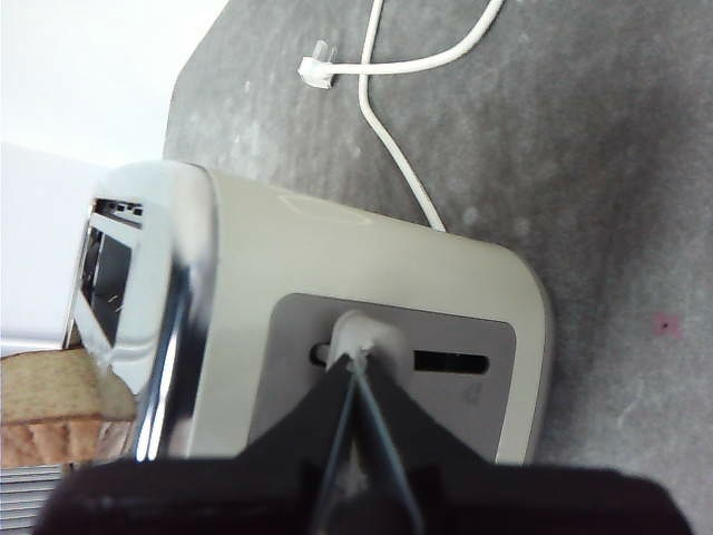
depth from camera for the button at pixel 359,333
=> 5.8 inches.
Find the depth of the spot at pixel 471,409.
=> 7.8 inches.
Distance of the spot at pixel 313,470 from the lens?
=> 2.8 inches.
